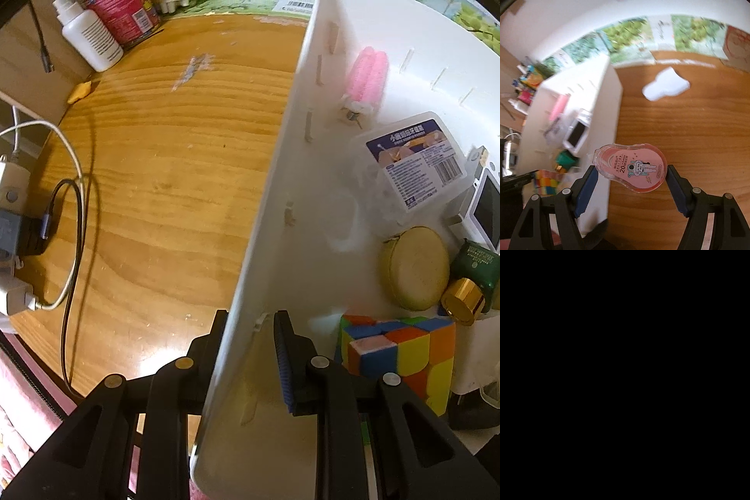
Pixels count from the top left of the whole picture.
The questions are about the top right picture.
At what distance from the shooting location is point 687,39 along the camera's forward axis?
0.810 feet

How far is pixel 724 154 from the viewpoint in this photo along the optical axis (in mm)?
143

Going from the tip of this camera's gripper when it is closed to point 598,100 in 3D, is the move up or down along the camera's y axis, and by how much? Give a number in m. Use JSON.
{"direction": "up", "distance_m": 0.082}

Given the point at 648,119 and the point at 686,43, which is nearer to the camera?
the point at 648,119

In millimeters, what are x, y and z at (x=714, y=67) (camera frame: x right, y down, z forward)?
(221, -154, 209)

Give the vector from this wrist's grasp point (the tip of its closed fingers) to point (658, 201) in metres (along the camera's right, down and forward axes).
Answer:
(0.043, 0.074, 0.029)

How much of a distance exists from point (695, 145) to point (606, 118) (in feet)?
0.496

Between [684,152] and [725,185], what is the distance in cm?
9.9

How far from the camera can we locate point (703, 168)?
15.0cm

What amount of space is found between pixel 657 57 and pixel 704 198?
12.67 inches

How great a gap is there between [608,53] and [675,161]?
38.5 cm

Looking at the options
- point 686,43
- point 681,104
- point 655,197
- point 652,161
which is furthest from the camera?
point 686,43

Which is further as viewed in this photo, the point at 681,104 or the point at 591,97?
the point at 591,97

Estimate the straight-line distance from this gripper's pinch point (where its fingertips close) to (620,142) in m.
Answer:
0.093

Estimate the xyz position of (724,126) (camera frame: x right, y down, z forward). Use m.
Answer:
(0.178, -0.002, 0.160)

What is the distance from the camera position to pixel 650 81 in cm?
24.8

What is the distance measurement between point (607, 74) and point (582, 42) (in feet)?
0.906

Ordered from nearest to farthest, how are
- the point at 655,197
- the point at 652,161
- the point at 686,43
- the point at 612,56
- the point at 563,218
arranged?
the point at 563,218, the point at 652,161, the point at 655,197, the point at 686,43, the point at 612,56

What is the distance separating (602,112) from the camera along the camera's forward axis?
0.567 ft

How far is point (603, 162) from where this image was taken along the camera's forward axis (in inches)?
4.02

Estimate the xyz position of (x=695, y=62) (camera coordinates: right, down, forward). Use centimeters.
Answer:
(17.4, -16.2, 23.1)

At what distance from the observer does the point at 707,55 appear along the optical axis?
0.229 m

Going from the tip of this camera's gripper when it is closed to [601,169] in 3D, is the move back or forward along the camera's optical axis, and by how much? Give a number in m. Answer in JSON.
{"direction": "back", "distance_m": 0.026}

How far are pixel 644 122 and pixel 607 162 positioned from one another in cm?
13.1

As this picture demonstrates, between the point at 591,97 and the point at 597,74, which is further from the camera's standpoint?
the point at 591,97

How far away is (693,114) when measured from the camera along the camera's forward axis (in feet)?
0.621

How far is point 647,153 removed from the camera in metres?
0.102
